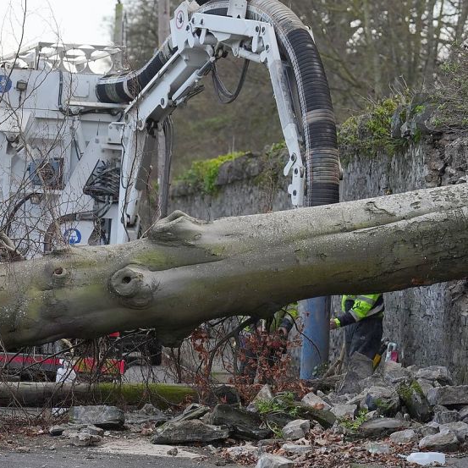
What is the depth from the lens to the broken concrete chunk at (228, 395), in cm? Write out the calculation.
Edges: (212, 391), (240, 397)
True size parallel to the image plane ≈ 23.2 cm
Size in the image = √((240 - 212)² + (397 - 391)²) = 29 px
Focal length ≈ 2030 px
Distance = focal length × true size / size in the image = 2030 × 23.2 / 29 = 1624.0 cm
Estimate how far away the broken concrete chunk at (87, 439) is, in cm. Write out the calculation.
Edges: (69, 439), (101, 439)
True size parallel to the image plane ≈ 21.8 cm
Size in the image = 101 - 69 = 32 px
Distance = focal length × true size / size in the image = 2030 × 21.8 / 32 = 1382.9 cm
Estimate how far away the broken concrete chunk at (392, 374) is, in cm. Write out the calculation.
Edges: (379, 372), (410, 372)
True size parallel to the image plane ≈ 24.9 cm
Size in the image = 410 - 379 = 31 px
Distance = focal length × true size / size in the image = 2030 × 24.9 / 31 = 1630.5 cm
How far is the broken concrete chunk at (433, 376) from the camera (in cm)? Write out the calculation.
Edges: (413, 373), (452, 383)
True size parallel to the image plane ≈ 31.6 cm
Size in the image = √((452 - 413)² + (383 - 373)²) = 40 px
Distance = focal length × true size / size in the image = 2030 × 31.6 / 40 = 1603.7 cm
